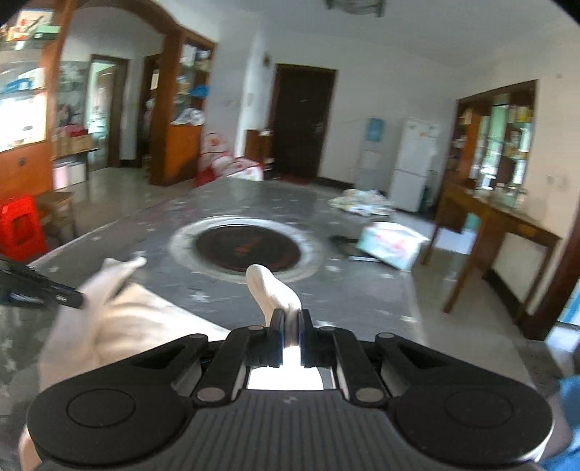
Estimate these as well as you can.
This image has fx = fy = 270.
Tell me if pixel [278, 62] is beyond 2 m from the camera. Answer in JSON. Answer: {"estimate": true}
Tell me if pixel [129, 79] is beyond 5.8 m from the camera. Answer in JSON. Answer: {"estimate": false}
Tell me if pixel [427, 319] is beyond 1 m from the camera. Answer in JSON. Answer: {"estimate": true}
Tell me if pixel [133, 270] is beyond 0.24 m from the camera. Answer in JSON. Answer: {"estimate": true}
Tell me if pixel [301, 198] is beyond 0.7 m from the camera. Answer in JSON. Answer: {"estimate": true}
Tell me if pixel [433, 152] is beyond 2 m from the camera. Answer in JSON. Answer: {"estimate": true}
